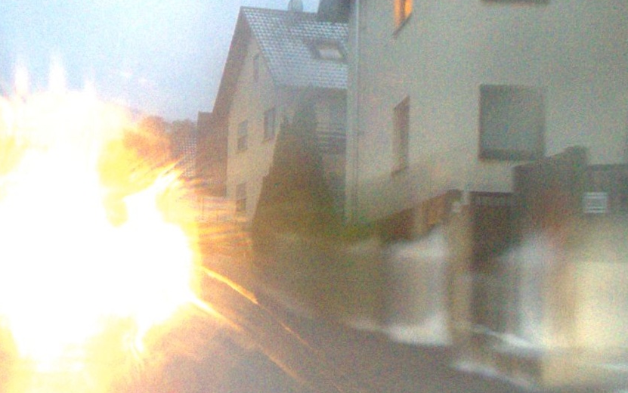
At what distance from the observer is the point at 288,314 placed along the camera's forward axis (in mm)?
17569

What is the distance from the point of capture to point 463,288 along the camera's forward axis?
1935cm

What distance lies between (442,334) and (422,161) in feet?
28.0

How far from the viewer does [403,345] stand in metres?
13.7

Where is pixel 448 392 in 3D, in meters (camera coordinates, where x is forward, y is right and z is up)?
(10.52, 1.13, -1.59)

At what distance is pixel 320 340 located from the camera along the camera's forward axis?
1429 centimetres

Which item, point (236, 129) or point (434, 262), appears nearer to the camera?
point (434, 262)

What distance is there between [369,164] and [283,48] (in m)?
25.3

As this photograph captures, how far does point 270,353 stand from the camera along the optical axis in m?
13.0

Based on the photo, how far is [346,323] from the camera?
16.1m

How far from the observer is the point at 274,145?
53081mm

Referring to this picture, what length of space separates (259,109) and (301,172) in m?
11.2

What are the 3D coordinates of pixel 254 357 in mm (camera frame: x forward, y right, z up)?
(12870, -633, -1622)

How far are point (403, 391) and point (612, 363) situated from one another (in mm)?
2332

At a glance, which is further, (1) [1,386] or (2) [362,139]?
(2) [362,139]

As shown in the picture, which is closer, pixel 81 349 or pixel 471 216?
pixel 81 349

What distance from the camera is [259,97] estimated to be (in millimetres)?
55798

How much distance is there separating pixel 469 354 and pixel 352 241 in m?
11.0

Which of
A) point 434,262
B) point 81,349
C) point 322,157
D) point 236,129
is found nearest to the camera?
point 81,349

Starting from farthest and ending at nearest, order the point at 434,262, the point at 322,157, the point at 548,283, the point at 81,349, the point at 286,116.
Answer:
the point at 322,157 → the point at 286,116 → the point at 434,262 → the point at 548,283 → the point at 81,349

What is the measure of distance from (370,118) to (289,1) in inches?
1183

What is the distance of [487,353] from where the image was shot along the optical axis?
1294 cm

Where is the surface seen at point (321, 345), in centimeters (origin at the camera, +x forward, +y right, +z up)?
(1387, 8, -160)
